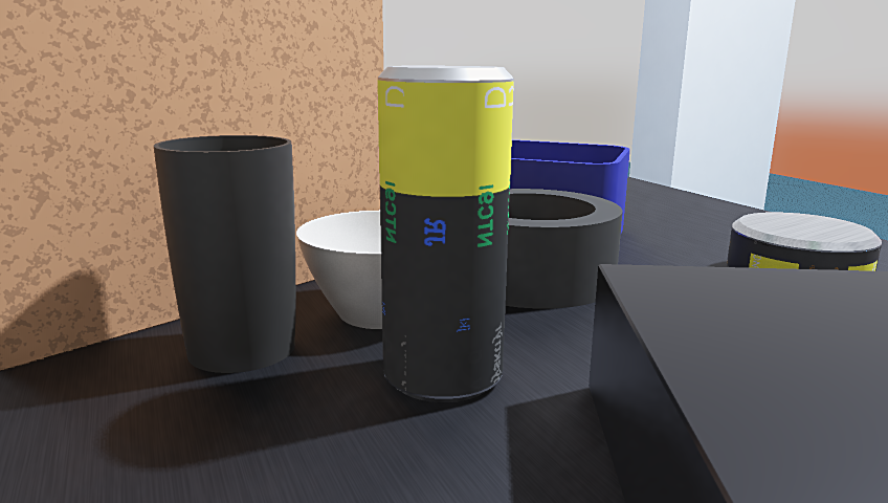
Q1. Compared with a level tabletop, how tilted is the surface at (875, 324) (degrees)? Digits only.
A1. 0

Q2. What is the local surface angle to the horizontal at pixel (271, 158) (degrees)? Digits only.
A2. 90

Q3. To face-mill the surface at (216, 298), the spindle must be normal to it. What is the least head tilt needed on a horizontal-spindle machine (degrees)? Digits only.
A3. 3

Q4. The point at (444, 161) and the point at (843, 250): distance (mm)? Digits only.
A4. 274

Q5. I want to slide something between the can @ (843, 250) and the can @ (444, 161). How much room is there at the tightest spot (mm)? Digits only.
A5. 203

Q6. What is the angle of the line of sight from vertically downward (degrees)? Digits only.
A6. 73

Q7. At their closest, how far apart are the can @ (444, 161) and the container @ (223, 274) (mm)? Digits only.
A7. 46

